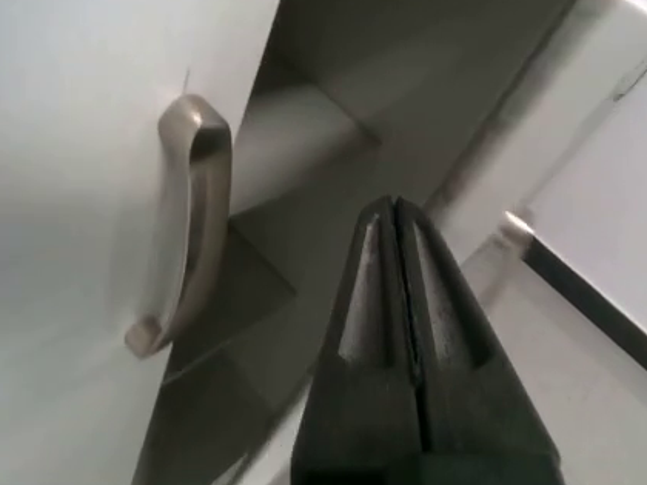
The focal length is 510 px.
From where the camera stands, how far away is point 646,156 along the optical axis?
1.085m

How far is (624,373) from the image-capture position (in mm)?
1146

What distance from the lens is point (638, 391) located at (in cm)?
110.9

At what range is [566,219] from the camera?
4.104 ft

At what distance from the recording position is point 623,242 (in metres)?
1.184

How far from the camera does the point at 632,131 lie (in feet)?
3.557

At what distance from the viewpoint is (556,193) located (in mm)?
1233
